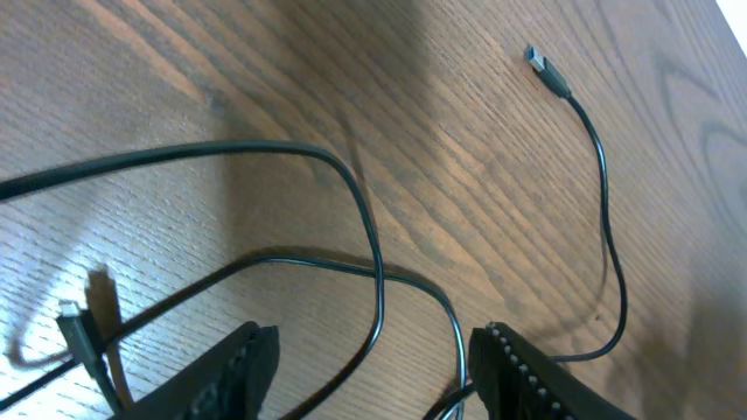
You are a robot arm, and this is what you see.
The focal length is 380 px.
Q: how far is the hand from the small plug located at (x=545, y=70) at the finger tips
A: 23.9 centimetres
